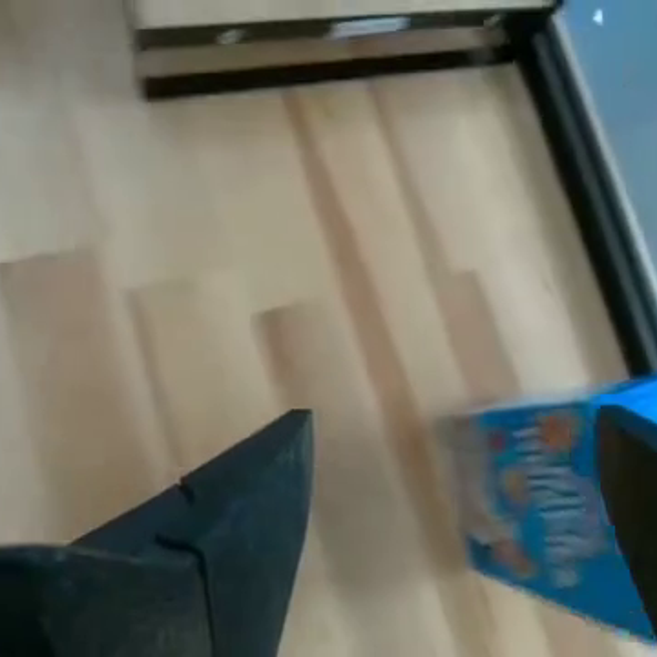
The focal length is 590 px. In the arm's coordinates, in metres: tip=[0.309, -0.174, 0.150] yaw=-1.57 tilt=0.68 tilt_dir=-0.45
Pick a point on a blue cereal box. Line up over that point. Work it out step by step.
Blue cereal box: pixel (539, 539)
Where the gripper would land: (305, 456)
Gap right in the picture ≈ 0.076 m
Gap up in the picture ≈ -0.031 m
Picture right, in the arm's axes = (cos(yaw), sin(yaw)) = (cos(-1.57), sin(-1.57)) = (0.001, -1.000)
Picture up, in the arm's axes = (-sin(yaw), cos(yaw)) = (1.000, 0.001)
Move = gap right × picture right + gap up × picture up = 0.076 × (0.001, -1.000) + (-0.031) × (1.000, 0.001) = (-0.031, -0.076) m
Target = tip + move = (0.309, -0.174) + (-0.031, -0.076) = (0.278, -0.250) m
Length of the move = √((-0.031)² + (-0.076)²) = 0.082 m
Lined up already (within 0.02 m)? 0.082 ≥ 0.02, so no
